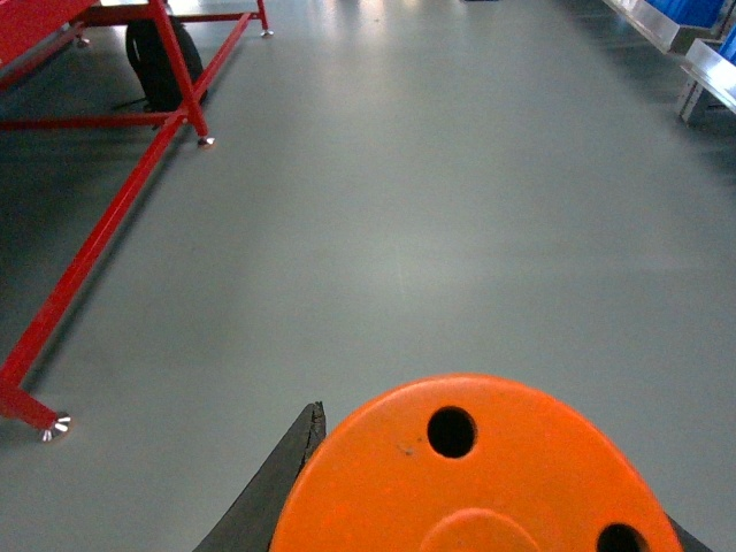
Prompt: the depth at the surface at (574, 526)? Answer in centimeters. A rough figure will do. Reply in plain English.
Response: Relative to the camera, the surface at (574, 526) sits at a depth of 6 cm.

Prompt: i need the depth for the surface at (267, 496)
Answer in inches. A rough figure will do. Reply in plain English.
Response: The distance from the camera to the surface at (267, 496) is 3 in.

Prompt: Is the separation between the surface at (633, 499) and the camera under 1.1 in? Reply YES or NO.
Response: NO

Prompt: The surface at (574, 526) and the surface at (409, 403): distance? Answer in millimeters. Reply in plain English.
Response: The actual distance between the surface at (574, 526) and the surface at (409, 403) is close to 28 mm.

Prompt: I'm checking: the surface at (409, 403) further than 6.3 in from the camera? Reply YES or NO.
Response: NO

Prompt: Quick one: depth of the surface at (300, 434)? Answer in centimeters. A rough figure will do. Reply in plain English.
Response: Relative to the camera, the surface at (300, 434) sits at a depth of 8 cm.

